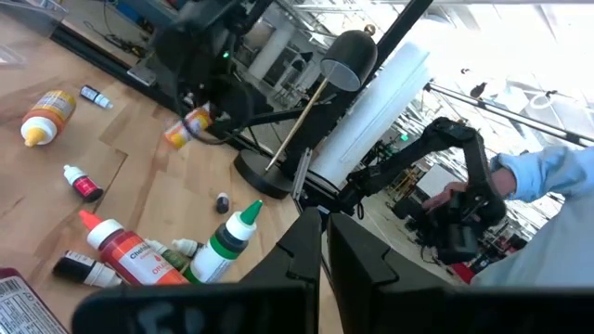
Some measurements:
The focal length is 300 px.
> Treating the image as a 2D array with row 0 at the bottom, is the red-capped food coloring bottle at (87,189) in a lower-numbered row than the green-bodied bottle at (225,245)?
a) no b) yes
a
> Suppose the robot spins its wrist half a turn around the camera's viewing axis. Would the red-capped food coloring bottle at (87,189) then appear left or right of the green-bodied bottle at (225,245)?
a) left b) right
b
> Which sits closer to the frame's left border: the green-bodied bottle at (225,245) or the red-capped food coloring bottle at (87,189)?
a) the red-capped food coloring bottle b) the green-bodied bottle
a
